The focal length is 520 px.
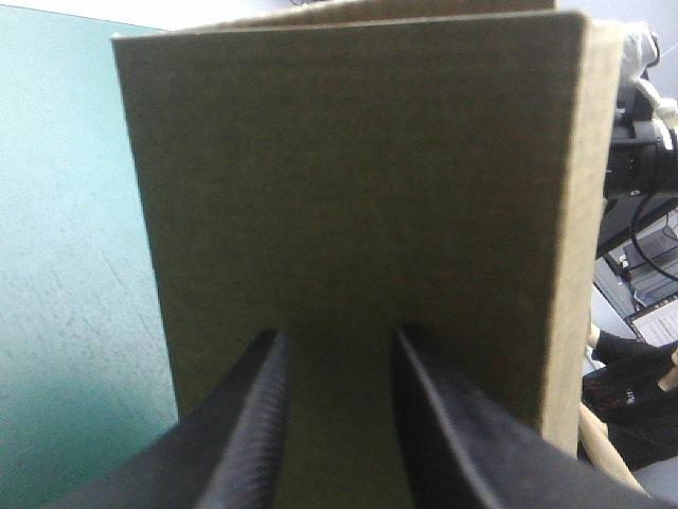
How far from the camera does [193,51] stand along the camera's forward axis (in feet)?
0.390

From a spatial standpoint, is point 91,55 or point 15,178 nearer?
point 15,178

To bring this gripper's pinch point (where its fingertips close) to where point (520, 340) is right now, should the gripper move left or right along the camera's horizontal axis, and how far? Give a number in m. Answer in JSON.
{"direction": "right", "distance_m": 0.036}

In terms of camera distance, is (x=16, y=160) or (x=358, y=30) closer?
(x=358, y=30)

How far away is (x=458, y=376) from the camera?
0.092 metres

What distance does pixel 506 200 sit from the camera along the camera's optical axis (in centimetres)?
10.0

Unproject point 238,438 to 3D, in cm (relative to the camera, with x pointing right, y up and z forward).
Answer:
(-1.4, -3.0, 7.5)

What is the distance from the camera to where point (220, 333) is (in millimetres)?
143

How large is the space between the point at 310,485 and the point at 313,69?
0.110 meters

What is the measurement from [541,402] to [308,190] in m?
0.067

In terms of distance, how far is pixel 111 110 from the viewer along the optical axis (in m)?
0.553

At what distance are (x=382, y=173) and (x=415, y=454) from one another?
0.055 metres

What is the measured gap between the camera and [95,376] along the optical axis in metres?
0.369

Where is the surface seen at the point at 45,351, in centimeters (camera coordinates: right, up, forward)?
(-19.4, -8.2, 35.4)

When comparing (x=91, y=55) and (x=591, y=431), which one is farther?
(x=591, y=431)

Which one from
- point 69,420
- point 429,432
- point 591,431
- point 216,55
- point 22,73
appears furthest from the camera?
point 591,431

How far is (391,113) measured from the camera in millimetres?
105

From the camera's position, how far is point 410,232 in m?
0.111

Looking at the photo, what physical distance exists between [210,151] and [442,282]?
63 millimetres

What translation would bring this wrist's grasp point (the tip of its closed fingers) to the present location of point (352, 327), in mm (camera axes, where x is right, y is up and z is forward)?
(3, 8, 4)

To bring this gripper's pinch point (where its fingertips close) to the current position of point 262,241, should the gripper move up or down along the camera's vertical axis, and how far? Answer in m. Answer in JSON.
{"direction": "up", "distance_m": 0.028}

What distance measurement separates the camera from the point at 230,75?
0.384 feet

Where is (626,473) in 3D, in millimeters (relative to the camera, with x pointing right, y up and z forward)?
(735, -618, 1332)

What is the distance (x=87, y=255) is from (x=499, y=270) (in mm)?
394

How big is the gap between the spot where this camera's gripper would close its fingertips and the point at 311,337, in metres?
0.013

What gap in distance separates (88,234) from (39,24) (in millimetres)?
269

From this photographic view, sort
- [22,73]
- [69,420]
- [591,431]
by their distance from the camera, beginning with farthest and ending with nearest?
[591,431]
[22,73]
[69,420]
